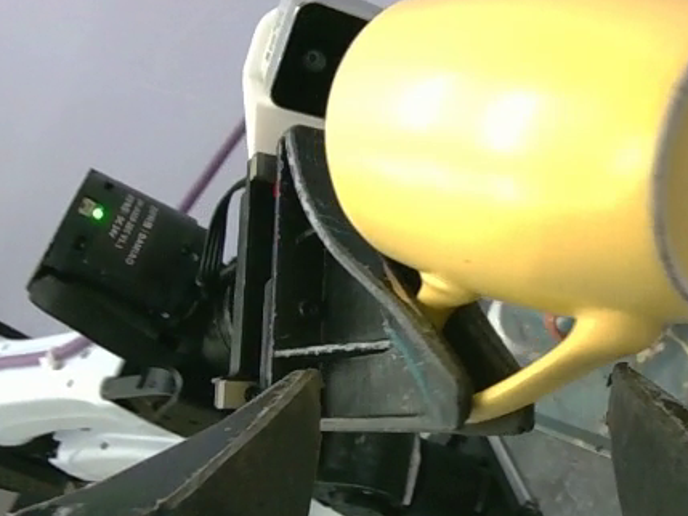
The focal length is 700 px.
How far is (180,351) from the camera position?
32.9cm

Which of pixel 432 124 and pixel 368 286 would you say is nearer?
pixel 432 124

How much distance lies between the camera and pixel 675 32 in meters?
0.111

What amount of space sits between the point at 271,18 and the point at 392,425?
16.2 cm

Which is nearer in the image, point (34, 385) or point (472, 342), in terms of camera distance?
point (472, 342)

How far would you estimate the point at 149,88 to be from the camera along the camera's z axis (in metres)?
0.690

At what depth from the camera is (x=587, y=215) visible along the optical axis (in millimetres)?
117

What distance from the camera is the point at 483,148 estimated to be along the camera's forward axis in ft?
0.431

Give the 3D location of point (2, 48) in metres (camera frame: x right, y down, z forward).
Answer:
(-0.285, -0.177, 0.666)

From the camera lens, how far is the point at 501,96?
12.8 centimetres

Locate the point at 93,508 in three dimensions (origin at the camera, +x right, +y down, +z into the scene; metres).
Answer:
(-0.027, 0.028, 0.081)

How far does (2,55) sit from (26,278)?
210mm

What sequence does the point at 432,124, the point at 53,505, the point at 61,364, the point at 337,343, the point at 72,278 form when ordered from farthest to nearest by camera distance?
the point at 61,364
the point at 72,278
the point at 337,343
the point at 432,124
the point at 53,505

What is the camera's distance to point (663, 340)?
418 millimetres

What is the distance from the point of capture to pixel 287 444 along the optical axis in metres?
0.123

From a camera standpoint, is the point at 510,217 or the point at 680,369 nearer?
the point at 510,217

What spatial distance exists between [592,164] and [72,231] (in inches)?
8.86

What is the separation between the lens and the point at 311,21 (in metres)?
0.251

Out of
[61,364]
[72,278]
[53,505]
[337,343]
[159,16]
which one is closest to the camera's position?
[53,505]

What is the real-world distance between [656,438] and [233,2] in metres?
0.636

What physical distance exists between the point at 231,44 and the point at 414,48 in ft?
1.841

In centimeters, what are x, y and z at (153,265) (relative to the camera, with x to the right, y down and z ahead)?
(-7.5, 0.4, 29.9)

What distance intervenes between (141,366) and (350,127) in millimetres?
213
